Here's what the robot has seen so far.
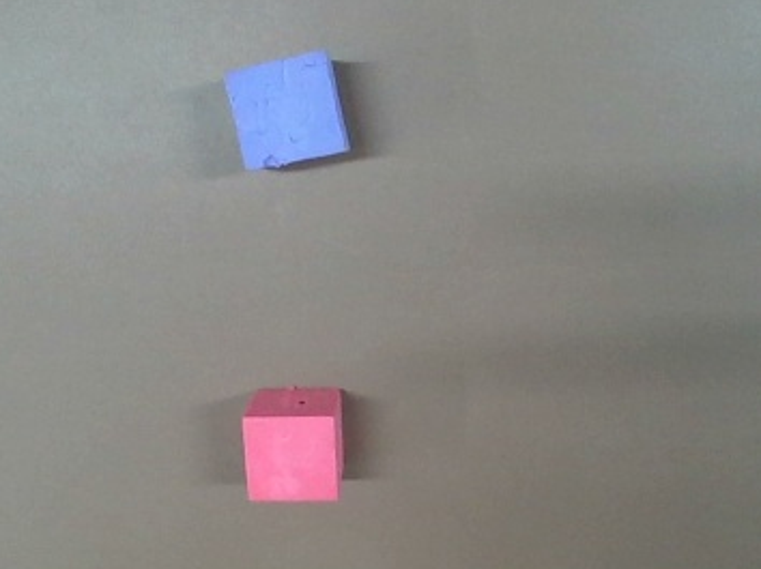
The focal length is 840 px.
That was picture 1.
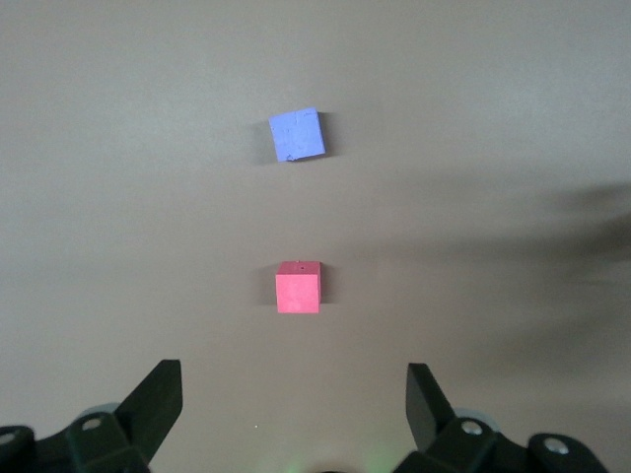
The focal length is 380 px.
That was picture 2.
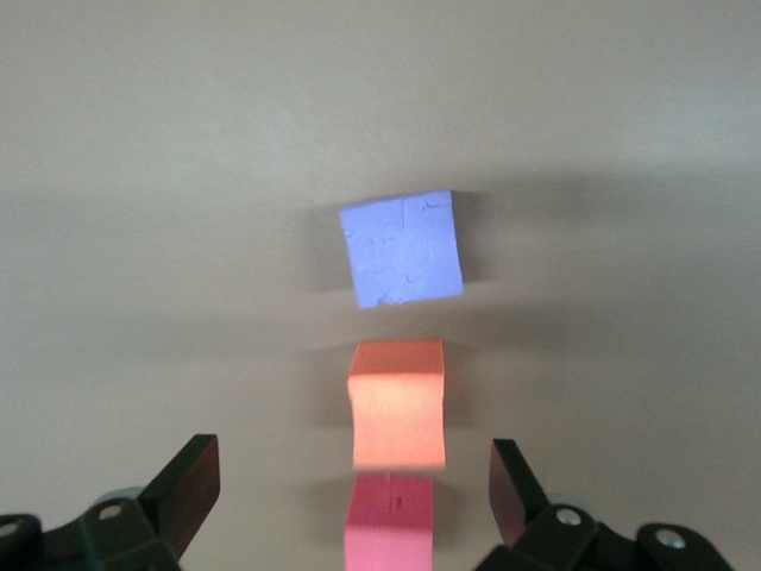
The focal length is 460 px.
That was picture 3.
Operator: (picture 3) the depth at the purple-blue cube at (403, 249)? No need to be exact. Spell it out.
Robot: ten inches
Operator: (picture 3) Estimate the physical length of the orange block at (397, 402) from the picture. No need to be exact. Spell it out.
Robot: three inches
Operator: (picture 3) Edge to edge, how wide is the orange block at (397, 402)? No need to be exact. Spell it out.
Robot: two inches
